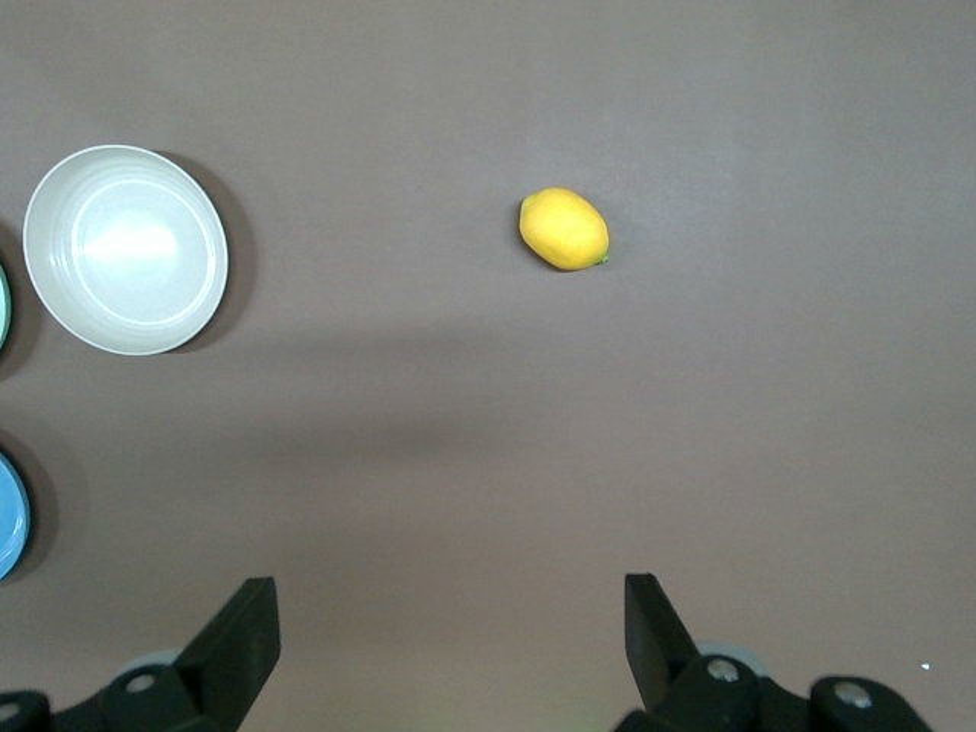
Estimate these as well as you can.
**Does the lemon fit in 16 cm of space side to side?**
yes

